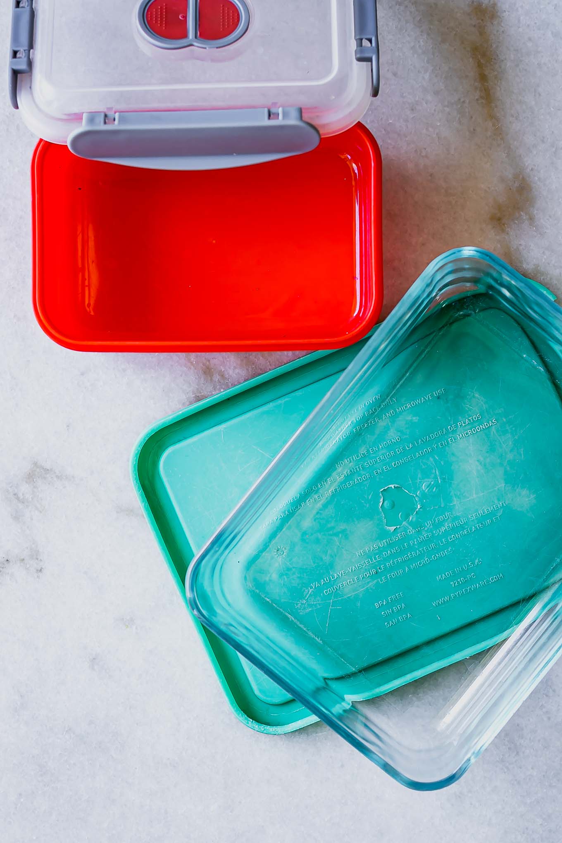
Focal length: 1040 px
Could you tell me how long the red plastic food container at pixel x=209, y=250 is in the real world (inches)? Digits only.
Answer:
6.3
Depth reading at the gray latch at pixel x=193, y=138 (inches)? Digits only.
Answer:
17.0
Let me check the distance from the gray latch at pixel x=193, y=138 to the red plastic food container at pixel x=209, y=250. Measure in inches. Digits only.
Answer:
2.7
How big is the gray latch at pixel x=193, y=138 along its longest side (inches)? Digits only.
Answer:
4.1
